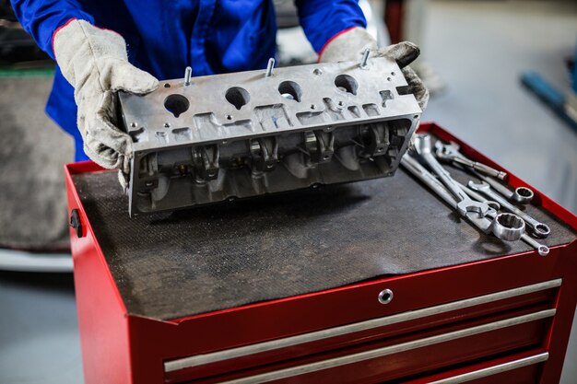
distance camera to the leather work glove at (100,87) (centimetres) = 140
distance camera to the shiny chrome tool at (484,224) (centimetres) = 148
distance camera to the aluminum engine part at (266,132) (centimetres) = 140
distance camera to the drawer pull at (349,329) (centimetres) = 137
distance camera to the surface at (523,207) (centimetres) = 156
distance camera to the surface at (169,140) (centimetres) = 136
